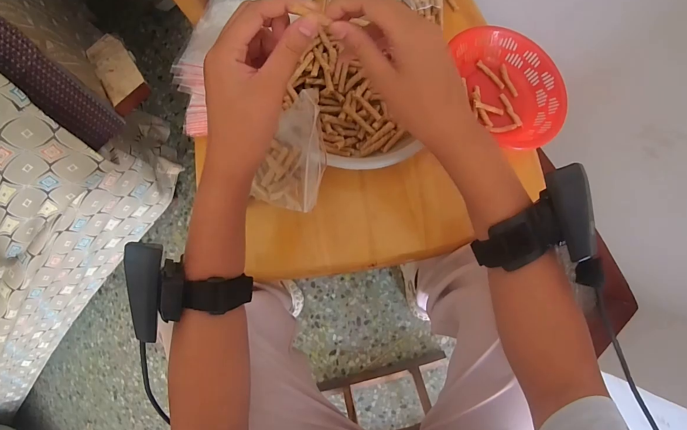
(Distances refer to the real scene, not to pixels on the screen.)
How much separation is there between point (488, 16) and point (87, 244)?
95.9 cm

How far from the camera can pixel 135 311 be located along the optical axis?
0.731 ft

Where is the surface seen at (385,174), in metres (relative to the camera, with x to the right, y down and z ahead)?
(0.048, -0.046, 0.409)

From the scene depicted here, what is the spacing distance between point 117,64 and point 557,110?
1.991 ft

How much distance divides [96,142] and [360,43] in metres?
0.417

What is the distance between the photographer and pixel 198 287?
0.237m

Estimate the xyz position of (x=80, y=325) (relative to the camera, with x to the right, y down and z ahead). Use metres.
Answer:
(-0.811, 0.327, 0.850)

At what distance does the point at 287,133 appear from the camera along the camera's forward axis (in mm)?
353

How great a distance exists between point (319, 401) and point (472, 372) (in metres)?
0.172

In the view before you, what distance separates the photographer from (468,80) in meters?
0.414

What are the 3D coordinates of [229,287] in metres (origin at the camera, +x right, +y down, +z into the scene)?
(-0.085, 0.053, 0.254)

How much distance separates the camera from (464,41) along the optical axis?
0.386 metres

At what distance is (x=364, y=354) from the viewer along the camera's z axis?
2.629 ft

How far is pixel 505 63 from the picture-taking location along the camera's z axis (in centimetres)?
41.1

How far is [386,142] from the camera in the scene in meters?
0.391

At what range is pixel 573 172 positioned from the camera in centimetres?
22.1

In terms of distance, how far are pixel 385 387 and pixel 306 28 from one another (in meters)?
0.794

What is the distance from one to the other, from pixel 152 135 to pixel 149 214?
178 millimetres
